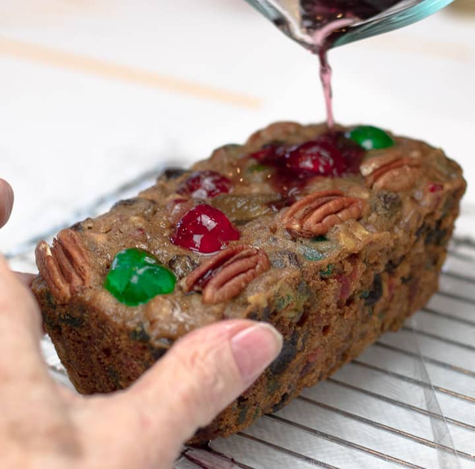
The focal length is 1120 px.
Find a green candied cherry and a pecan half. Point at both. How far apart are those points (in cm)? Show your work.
Green candied cherry: pixel (138, 277), depth ≈ 33.6 cm
Pecan half: pixel (227, 273), depth ≈ 33.8 cm
Offset across the image ≈ 2.7 cm
Depth offset = 33.8 - 33.6 = 0.2 cm
Total distance = sqrt(offset across the image^2 + depth offset^2) = sqrt(2.7^2 + 0.2^2) = 2.7 cm
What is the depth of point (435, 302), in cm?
45.0
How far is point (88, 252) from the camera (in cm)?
35.3
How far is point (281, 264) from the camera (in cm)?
35.1
